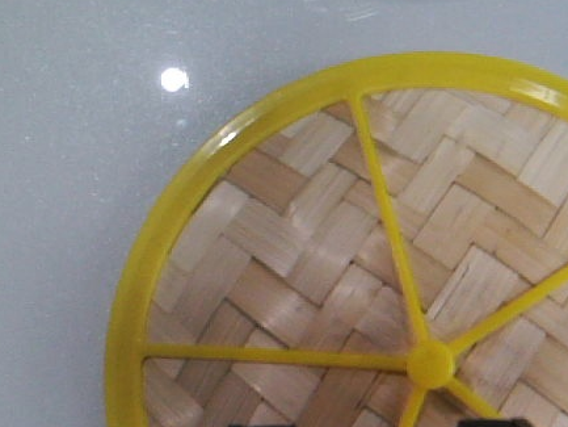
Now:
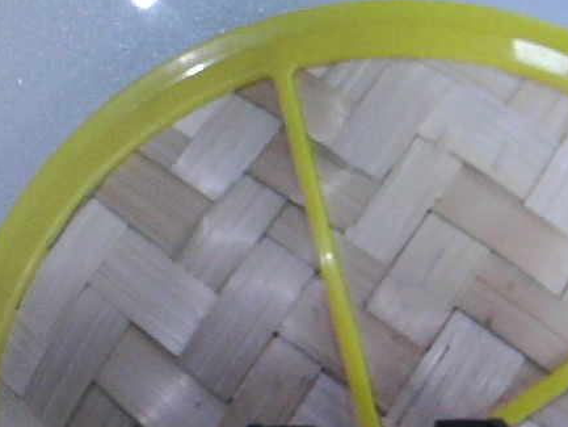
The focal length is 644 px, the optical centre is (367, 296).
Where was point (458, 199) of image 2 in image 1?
[473, 176]
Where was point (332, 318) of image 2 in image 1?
[390, 251]
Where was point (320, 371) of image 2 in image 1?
[382, 284]
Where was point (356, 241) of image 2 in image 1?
[405, 201]
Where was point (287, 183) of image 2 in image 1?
[358, 166]
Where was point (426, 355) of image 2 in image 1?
[453, 274]
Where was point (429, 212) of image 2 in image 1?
[453, 183]
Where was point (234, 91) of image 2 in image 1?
[321, 109]
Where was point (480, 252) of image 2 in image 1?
[488, 210]
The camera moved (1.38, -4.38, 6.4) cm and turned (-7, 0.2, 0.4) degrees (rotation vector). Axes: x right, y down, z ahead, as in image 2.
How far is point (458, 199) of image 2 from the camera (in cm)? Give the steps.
Match in image 1: (473, 176)
Lens distortion: small
With the camera's turn undone = (473, 176) rotated by (7, -0.2, -0.4) degrees = (473, 92)
Disparity in y = 92 - 199 = -107 px
Pixels from centre = 92 - 296 = -204 px
Depth = (focal length * move down - pixels from centre * move ahead) / disparity = (644 * (-4.38) - (-204) * 6.4) / (-107) = (-2820.72 - (-1305.6)) / (-107) = -1515.12 / (-107) = 14.2 cm
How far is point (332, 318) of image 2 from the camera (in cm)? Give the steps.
Match in image 1: (390, 251)
Lens distortion: small
With the camera's turn undone = (390, 251) rotated by (7, -0.2, -0.4) degrees = (388, 171)
Disparity in y = 171 - 318 = -147 px
Pixels from centre = 171 - 296 = -125 px
Depth = (focal length * move down - pixels from centre * move ahead) / disparity = (644 * (-4.38) - (-125) * 6.4) / (-147) = (-2820.72 - (-800)) / (-147) = -2020.72 / (-147) = 13.7 cm
